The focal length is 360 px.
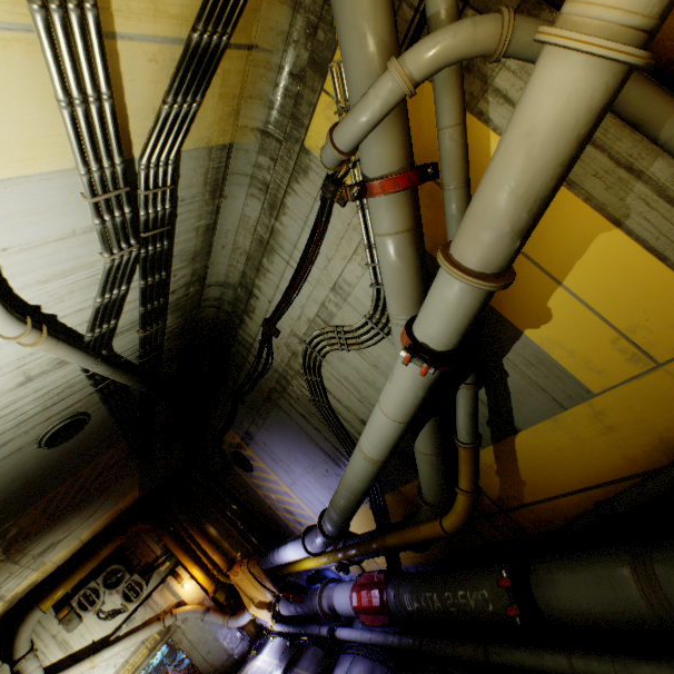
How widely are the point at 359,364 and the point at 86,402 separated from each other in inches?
191

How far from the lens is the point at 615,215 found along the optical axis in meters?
3.09

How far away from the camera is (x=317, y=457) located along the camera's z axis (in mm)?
8129

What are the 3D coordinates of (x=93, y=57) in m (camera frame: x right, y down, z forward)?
(-1.81, -2.08, 2.62)

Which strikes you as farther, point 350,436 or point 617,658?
point 350,436

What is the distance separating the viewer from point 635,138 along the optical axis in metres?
2.79

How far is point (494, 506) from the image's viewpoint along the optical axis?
568 cm

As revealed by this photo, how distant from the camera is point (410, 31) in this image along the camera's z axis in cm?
325

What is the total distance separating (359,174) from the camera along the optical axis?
4.11 meters

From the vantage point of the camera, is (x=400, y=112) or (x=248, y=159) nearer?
(x=400, y=112)

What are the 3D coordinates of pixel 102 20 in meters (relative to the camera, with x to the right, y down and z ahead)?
(-1.73, -2.33, 2.60)

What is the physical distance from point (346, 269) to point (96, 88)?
125 inches

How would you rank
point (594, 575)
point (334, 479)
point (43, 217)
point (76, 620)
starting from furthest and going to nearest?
point (76, 620) > point (334, 479) > point (594, 575) > point (43, 217)

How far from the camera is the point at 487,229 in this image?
256 centimetres

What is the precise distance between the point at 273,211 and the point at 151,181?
1779 millimetres

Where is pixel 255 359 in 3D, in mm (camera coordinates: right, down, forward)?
(-1731, 481, 7492)

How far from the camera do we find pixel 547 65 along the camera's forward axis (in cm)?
201

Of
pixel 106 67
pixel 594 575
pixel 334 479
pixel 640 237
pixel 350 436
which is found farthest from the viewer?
pixel 334 479

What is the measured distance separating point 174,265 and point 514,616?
253 inches

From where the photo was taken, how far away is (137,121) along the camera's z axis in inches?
132

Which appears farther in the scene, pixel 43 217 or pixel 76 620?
pixel 76 620

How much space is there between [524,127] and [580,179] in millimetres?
1335

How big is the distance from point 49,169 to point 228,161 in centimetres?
212
